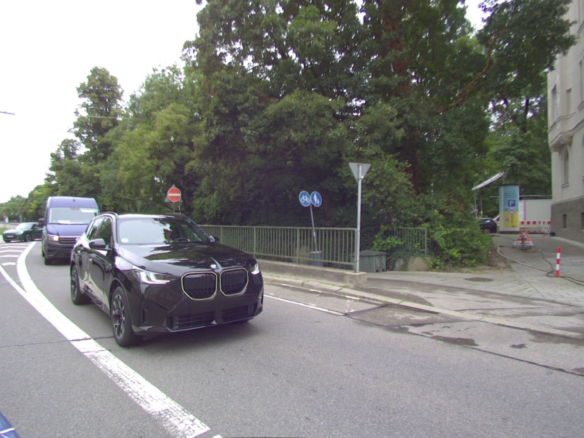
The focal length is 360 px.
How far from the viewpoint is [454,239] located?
14.3 meters

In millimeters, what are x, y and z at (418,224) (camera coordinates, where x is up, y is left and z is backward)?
(-220, -5462, -16246)

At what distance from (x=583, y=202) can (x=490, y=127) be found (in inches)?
353

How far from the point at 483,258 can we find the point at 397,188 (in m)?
4.47

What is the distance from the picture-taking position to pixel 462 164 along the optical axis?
15.4 m

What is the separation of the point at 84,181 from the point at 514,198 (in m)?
47.9

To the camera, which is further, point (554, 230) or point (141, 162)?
point (554, 230)

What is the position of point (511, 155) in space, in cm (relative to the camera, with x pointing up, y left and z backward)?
(718, -2522, -4398)

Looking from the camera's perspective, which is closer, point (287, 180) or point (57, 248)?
point (57, 248)

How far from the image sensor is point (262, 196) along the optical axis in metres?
19.6

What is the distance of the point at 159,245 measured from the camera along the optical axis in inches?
249

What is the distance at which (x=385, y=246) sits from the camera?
14.9 metres

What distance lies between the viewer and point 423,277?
11832mm

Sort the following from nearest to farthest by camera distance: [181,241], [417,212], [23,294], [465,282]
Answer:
1. [181,241]
2. [23,294]
3. [465,282]
4. [417,212]

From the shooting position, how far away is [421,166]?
18877mm

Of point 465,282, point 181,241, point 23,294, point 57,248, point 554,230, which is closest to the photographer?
point 181,241

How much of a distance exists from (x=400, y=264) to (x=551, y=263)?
5.47m

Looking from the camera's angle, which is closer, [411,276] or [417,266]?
[411,276]

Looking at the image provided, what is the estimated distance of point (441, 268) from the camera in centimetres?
1358

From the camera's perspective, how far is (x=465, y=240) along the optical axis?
13983 mm

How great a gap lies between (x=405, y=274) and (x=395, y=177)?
3422mm

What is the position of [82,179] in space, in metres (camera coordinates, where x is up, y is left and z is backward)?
(5.31, 28.61, -47.71)

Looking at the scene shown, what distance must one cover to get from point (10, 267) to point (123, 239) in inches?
405
